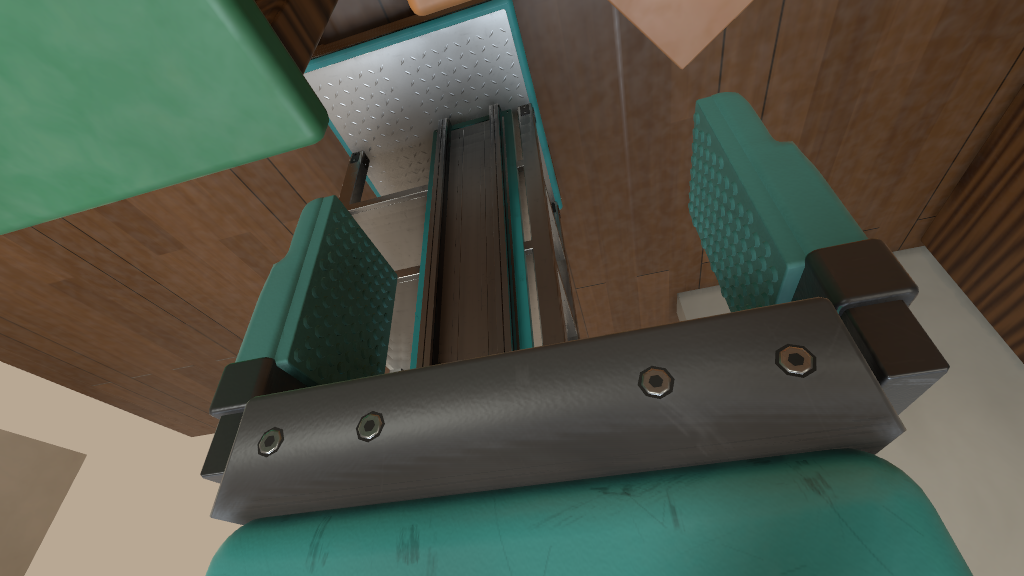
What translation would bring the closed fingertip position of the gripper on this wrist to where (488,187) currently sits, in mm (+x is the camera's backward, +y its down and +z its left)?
(-889, -204, 56)

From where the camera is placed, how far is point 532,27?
1.166 metres

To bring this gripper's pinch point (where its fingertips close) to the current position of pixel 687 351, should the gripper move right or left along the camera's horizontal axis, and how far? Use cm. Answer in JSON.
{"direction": "right", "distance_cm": 2.2}

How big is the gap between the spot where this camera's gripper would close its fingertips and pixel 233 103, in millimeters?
406

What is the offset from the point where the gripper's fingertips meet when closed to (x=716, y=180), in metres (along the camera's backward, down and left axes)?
(0.029, 0.001, -0.043)

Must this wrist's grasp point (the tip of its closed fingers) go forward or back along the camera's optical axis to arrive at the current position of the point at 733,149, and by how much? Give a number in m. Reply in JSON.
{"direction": "back", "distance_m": 0.036}

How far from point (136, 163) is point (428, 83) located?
0.795 meters

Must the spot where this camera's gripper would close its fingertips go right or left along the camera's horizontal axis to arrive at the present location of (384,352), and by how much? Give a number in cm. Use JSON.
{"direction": "left", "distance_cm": 4.0}

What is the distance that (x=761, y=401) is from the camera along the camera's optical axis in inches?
2.23

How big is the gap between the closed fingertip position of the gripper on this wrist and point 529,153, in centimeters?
97.1

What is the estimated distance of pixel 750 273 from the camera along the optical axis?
9.2cm

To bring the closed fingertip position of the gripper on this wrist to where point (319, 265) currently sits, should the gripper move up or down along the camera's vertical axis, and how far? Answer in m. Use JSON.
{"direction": "down", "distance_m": 0.019}

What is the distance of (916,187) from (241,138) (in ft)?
7.141

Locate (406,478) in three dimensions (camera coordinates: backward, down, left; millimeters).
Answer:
(-63, 27, 15)

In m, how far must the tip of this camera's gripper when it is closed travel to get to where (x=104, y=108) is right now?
0.485

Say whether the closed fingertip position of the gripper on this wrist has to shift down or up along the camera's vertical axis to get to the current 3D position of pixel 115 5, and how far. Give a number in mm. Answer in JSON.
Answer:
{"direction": "up", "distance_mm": 192}

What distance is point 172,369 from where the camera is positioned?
8.082 feet

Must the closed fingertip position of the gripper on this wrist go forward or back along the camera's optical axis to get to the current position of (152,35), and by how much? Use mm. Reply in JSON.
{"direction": "forward", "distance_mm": 232}

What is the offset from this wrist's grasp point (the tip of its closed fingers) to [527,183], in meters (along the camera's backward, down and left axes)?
(-0.864, -0.207, -0.032)

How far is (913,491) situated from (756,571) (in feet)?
0.064
